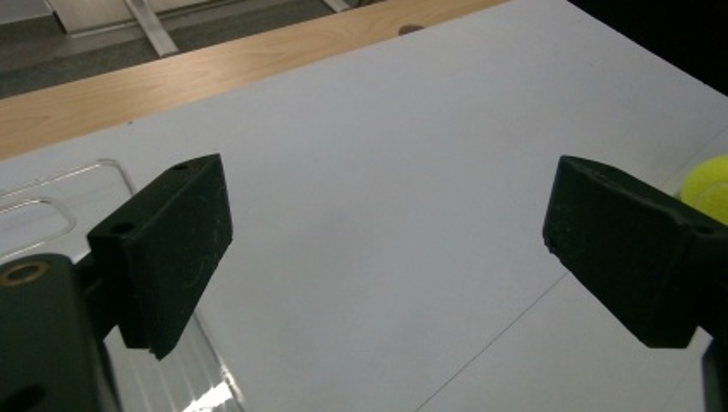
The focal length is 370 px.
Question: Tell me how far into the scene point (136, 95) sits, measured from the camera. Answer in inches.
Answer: 13.8 inches

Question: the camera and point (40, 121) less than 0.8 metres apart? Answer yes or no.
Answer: yes

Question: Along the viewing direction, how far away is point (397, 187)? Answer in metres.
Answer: 0.299 metres

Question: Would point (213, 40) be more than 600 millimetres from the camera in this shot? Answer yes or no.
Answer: yes

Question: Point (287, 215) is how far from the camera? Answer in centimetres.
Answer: 26.9 centimetres

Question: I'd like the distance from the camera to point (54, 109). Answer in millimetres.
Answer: 328 millimetres

